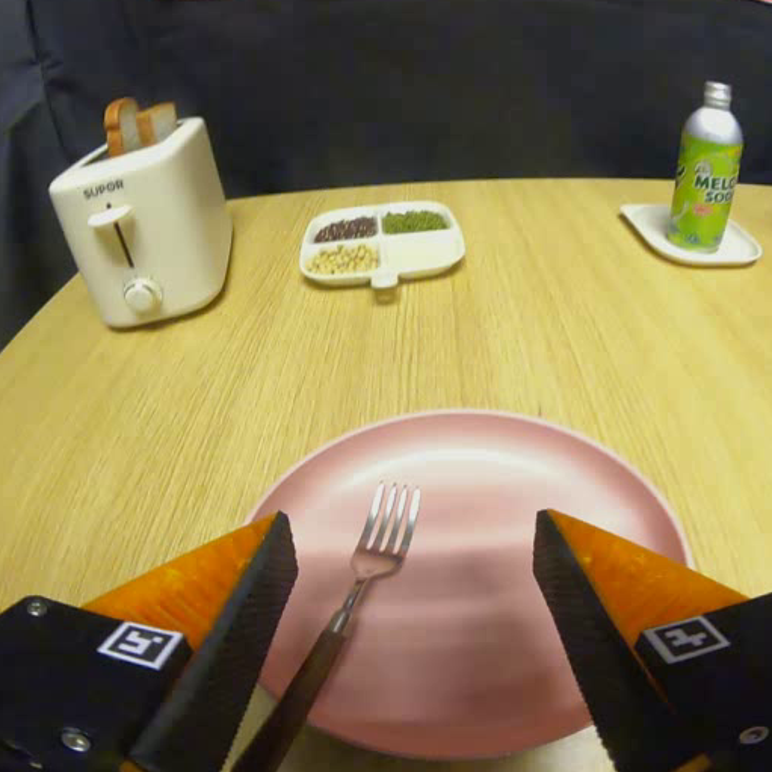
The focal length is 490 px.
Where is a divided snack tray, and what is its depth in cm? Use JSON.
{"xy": [382, 243], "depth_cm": 49.0}
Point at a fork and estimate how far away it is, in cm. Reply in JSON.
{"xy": [342, 606], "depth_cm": 18.3}
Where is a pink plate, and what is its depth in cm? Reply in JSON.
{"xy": [493, 470], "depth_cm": 25.3}
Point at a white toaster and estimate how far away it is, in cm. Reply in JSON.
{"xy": [145, 221], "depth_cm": 35.6}
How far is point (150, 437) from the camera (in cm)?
29.6
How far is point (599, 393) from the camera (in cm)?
30.8
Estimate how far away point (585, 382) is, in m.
0.32
